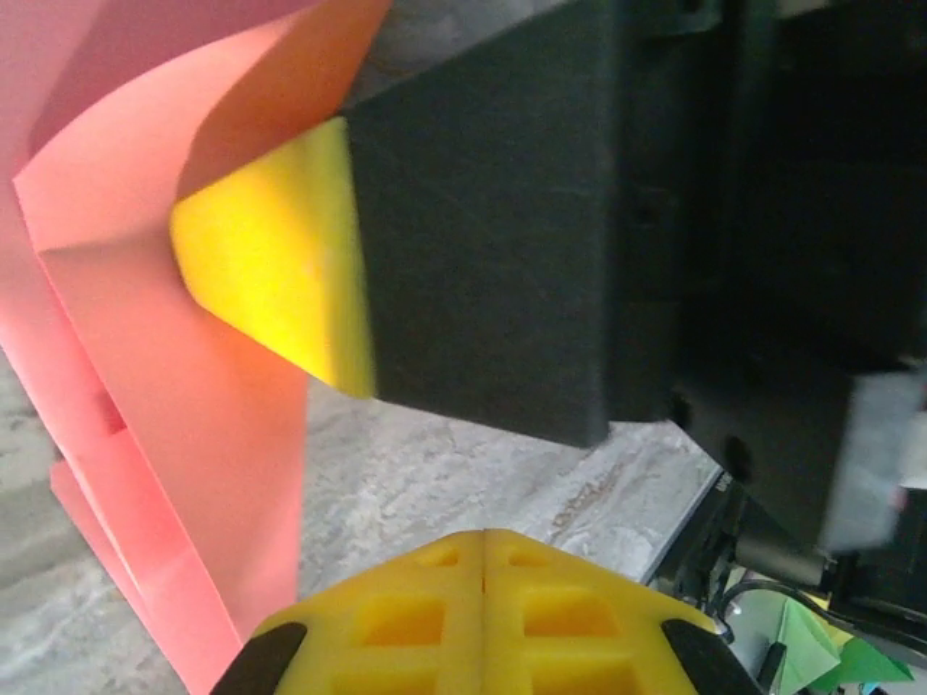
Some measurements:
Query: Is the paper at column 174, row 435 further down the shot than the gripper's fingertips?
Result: No.
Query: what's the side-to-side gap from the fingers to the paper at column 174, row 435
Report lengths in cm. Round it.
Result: 5 centimetres to the left or so.
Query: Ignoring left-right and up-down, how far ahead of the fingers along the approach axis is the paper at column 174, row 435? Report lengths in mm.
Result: Estimated 12 millimetres.
